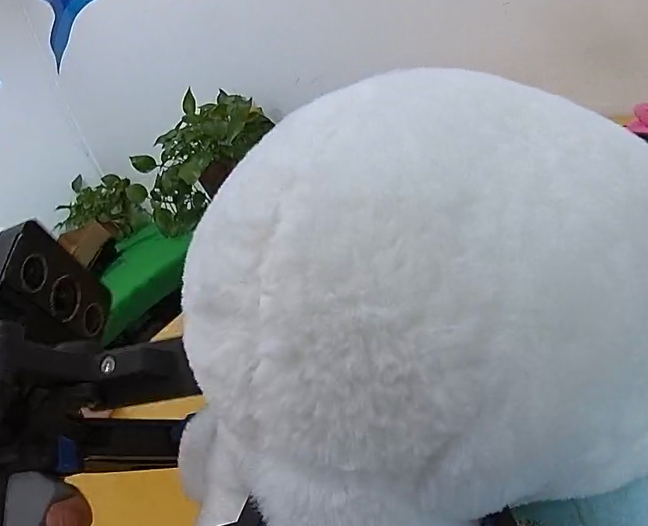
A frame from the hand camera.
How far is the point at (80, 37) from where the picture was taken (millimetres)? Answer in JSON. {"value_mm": 1769}
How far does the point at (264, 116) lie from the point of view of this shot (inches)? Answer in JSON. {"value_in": 53.6}
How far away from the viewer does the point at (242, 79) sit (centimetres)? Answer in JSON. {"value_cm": 135.4}
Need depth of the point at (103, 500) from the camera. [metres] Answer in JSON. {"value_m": 0.381}
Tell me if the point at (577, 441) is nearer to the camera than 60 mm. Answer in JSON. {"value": false}
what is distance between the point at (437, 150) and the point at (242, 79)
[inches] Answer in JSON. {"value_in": 55.3}
